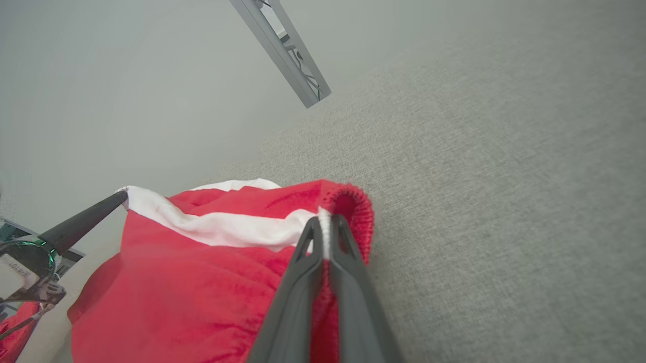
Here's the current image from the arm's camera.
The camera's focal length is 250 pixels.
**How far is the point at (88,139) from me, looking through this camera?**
Looks like 60.1 centimeters.

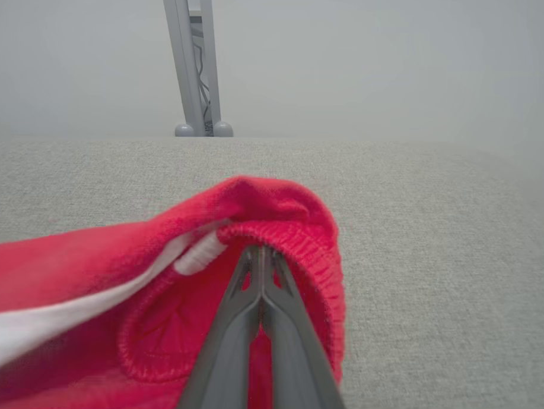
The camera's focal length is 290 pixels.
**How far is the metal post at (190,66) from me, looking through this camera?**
Looks like 53.6 centimeters.

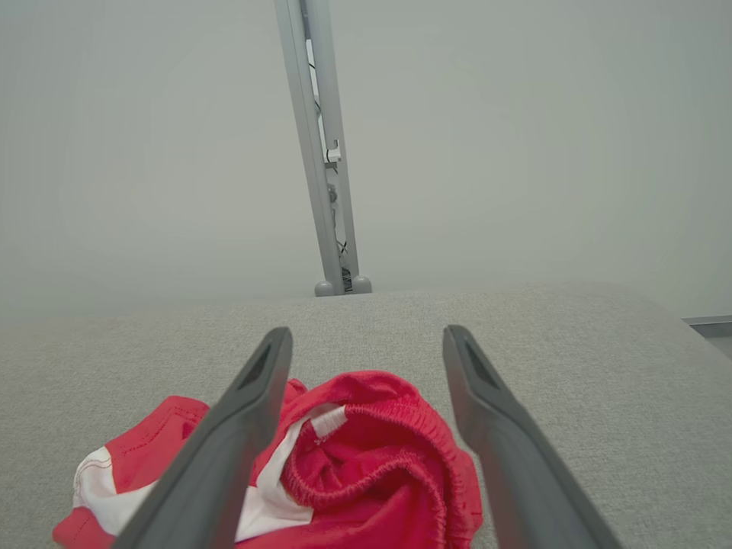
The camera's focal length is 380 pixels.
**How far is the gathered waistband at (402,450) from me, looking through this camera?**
Looks like 17.9 centimeters.

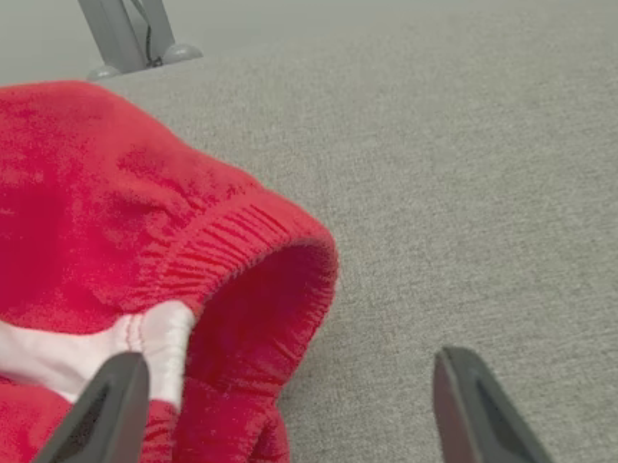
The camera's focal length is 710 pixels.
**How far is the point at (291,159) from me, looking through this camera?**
Looks like 28.5 centimeters.

